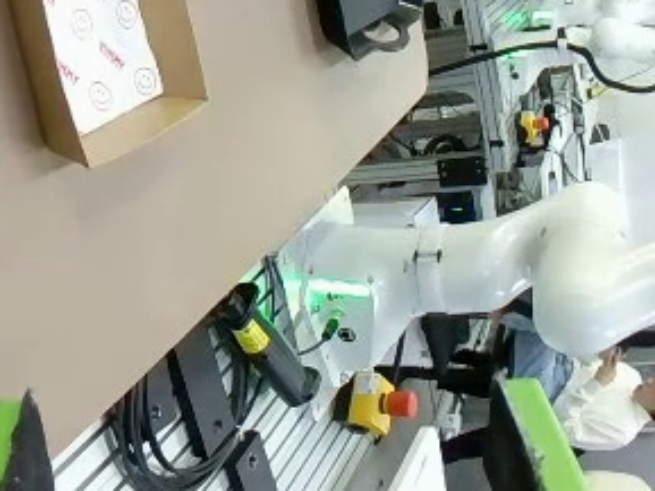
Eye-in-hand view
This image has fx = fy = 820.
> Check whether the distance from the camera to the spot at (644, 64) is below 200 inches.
yes
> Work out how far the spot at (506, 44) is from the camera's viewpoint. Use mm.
The spot at (506, 44) sits about 2414 millimetres away.
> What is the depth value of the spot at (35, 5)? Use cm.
I'd say 38.2 centimetres.
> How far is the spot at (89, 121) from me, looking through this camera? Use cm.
Roughly 44.9 centimetres.
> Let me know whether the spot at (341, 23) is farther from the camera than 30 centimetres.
yes
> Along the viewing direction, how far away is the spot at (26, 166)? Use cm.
The spot at (26, 166) sits about 40.2 centimetres away.
